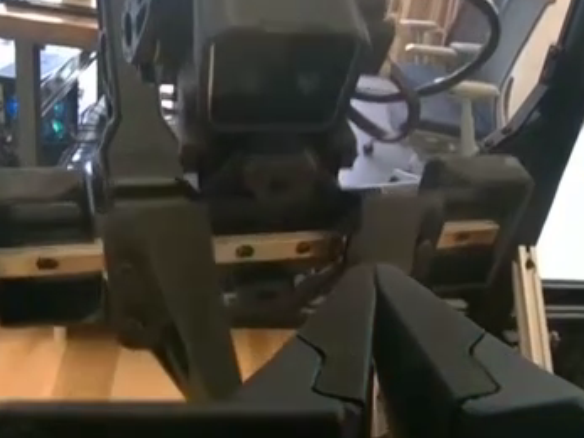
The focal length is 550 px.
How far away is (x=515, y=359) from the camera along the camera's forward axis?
0.07 m

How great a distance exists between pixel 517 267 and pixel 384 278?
476 mm

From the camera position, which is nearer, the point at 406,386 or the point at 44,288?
the point at 406,386

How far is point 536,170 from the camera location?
1.588 feet

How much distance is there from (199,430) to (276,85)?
0.14m

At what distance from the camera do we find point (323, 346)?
2.81 inches

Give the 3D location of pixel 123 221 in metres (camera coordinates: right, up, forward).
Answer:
(-0.047, -0.001, 0.158)

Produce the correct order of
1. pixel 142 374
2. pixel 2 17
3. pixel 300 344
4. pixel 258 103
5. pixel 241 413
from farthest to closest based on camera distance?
pixel 2 17, pixel 142 374, pixel 258 103, pixel 300 344, pixel 241 413

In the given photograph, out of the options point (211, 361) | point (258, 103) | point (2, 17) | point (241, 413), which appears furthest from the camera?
point (2, 17)

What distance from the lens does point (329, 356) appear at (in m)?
0.07

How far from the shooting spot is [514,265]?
526 millimetres

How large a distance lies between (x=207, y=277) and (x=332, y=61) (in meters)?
0.07

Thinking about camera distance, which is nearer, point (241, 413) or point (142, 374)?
point (241, 413)

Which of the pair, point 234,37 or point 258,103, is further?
point 258,103

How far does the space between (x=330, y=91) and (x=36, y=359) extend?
0.39 meters

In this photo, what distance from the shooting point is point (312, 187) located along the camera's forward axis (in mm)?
191

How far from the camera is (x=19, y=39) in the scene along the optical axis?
1568mm

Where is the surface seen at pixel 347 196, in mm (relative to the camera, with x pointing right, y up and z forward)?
(20, 8, 194)

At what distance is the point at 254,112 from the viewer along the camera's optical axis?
6.94 inches

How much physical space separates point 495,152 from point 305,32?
363 mm

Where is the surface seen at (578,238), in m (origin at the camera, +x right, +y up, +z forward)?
(1.446, -0.098, 2.664)

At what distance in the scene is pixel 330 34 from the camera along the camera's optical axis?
159mm
